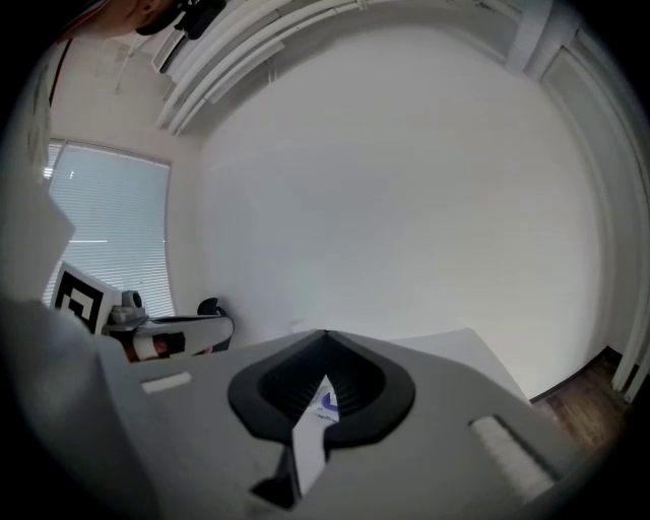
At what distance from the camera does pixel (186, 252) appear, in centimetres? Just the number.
100.6

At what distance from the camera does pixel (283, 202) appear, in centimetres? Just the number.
72.8

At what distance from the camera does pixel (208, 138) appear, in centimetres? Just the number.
107.5

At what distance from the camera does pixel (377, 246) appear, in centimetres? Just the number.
57.8

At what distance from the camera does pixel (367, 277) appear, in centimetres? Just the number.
60.0

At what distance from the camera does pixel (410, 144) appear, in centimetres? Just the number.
49.8

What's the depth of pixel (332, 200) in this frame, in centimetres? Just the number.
63.5

